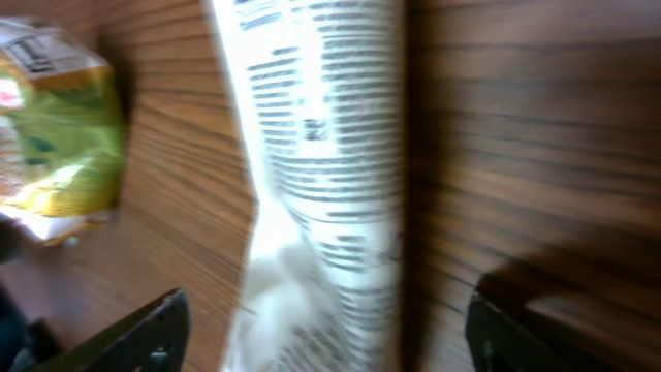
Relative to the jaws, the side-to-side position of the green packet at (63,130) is 14 centimetres to the left.
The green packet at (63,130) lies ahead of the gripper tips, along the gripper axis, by 10 centimetres.
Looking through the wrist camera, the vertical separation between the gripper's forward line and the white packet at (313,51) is 7 centimetres up.
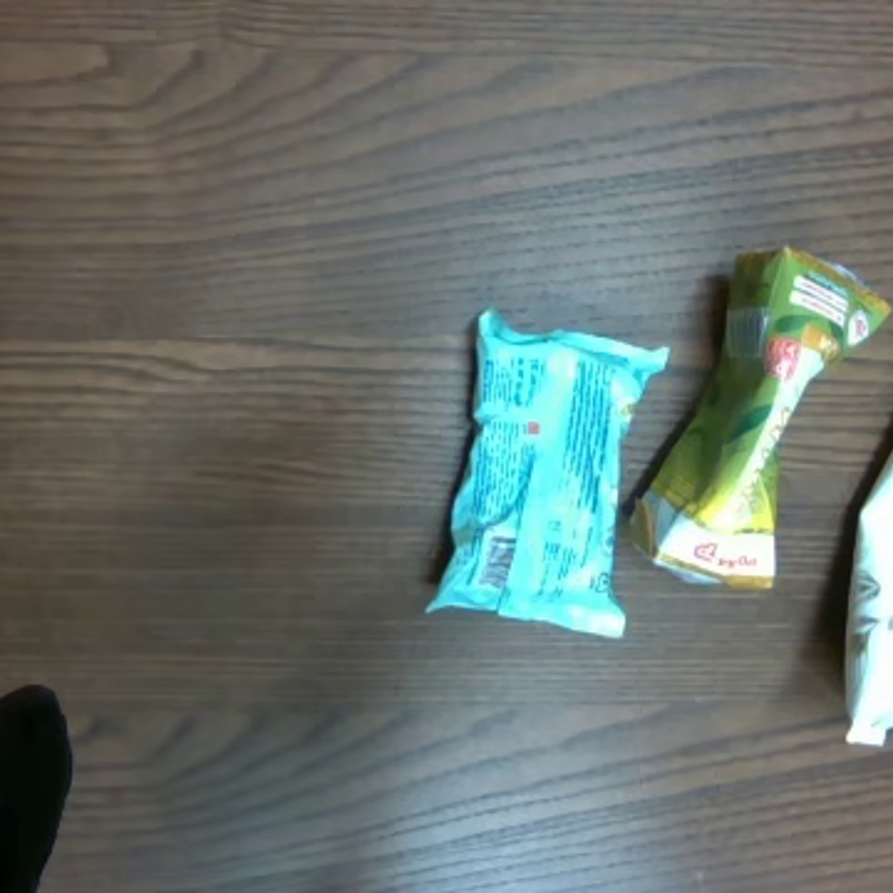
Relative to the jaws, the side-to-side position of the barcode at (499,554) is 1 centimetre to the right.
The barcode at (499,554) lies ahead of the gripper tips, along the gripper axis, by 21 centimetres.
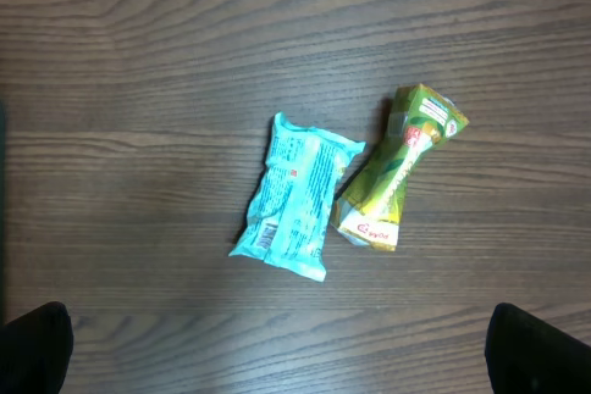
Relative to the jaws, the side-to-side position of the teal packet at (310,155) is 3 centimetres to the right.
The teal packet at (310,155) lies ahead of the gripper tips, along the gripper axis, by 23 centimetres.
